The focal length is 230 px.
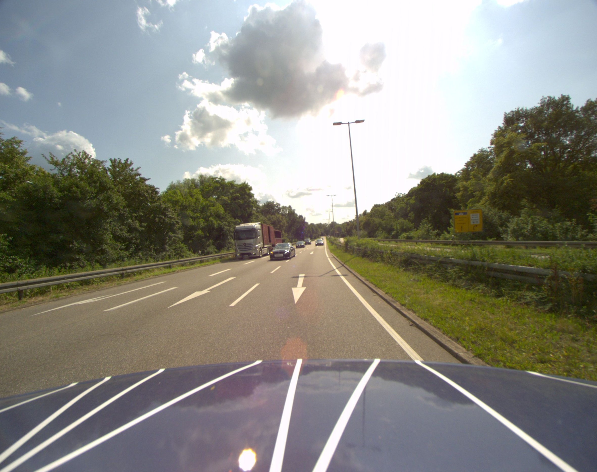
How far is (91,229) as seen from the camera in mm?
13518

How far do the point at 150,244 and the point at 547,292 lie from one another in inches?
888

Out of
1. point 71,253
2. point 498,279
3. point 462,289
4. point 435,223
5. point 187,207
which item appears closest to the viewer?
point 498,279

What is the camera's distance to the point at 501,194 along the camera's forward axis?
82.5 ft

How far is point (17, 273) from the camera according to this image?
9.66 metres

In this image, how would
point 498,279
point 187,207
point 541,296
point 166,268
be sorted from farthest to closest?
point 187,207 → point 166,268 → point 498,279 → point 541,296

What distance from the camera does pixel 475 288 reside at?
208 inches

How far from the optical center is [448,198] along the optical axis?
5603 cm

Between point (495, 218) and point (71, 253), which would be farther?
point (495, 218)

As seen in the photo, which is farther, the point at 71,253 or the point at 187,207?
the point at 187,207

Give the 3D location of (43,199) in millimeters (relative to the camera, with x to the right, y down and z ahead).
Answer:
(-11934, -1683, 10886)

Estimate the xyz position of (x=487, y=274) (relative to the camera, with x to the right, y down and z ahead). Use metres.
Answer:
(4.11, 0.84, 4.94)

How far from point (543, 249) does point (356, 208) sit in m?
13.1

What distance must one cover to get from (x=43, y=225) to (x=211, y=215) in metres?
20.8

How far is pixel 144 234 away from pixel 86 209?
6558 millimetres

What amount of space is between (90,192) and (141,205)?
6.98m

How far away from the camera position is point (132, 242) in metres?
16.6

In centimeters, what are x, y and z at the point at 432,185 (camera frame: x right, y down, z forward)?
(3420, -1278, 5895)

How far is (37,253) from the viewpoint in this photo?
1110cm

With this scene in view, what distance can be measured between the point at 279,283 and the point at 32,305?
8.16 meters

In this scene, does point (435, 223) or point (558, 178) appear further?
point (435, 223)

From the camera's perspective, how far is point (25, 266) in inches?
396

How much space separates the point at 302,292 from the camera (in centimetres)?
742
